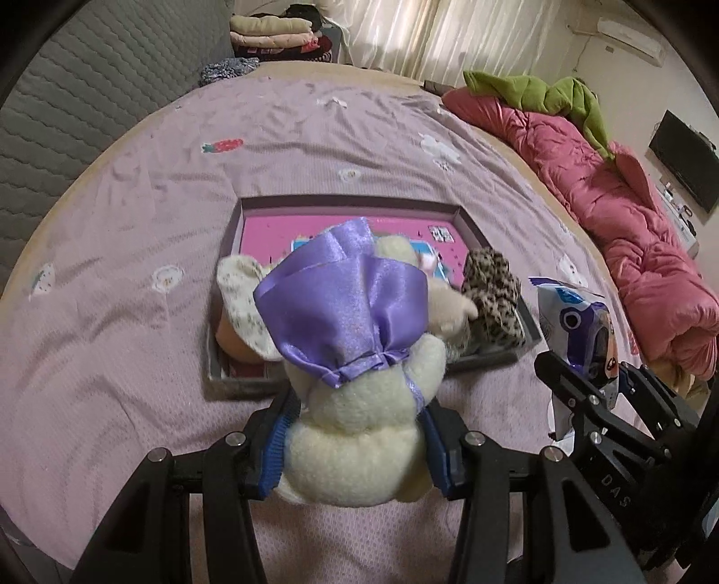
[request] Of the spot at x=222, y=415 and the spot at x=146, y=288, which sits deeper in the scene?
[reply] the spot at x=146, y=288
[request] the depth at the spot at x=370, y=401 (m)?
[reply] 0.083 m
[request] Estimate depth: the spot at x=233, y=397. I need it in m.
[reply] 0.189 m
[request] what is distance of the spot at x=198, y=303 to the camera
I need it in m.
[reply] 0.235 m
[request] What is the direct line distance between the spot at x=370, y=401 and the spot at x=146, y=288 (m)?
[reply] 0.267 m
[request] Estimate the camera's range to the spot at x=255, y=364. I need it in m.
[reply] 0.195 m
[request] camera to the spot at x=344, y=501 distance pls
I need it in m.
[reply] 0.080 m
